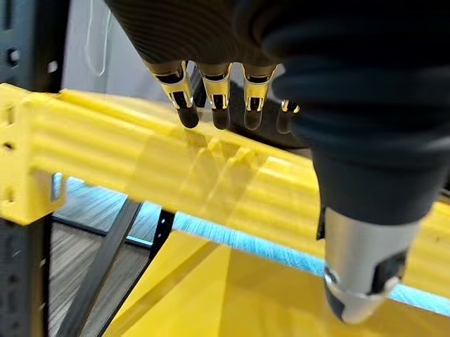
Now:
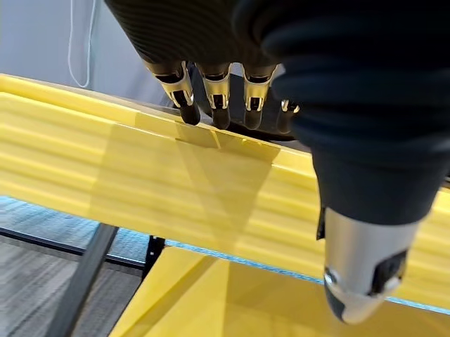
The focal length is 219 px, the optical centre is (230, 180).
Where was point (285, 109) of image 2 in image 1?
on the gripper
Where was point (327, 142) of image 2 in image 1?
on the gripper
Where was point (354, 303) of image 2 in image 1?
on the gripper
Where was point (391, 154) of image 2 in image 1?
on the gripper
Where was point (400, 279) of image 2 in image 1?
on the gripper
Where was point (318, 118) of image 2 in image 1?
on the gripper
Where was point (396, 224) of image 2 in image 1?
on the gripper
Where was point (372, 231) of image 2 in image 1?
on the gripper
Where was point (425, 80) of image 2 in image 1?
on the gripper
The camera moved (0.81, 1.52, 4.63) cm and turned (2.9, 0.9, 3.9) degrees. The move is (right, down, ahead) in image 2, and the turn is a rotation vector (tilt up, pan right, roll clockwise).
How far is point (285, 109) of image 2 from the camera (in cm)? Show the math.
In image 1: it moves with the camera, so can't triangulate
Depth ≈ 15.6 cm
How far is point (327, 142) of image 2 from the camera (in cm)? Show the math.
In image 1: it moves with the camera, so can't triangulate
Depth ≈ 5.3 cm
